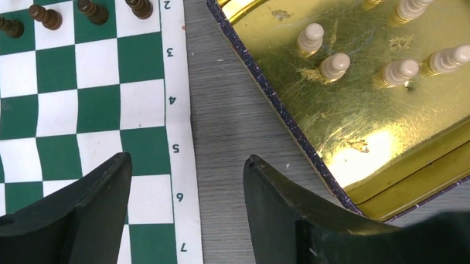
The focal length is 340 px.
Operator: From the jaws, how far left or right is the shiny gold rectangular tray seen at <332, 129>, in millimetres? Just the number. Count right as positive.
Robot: 98
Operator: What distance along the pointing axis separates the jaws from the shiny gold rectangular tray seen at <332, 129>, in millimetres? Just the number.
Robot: 58
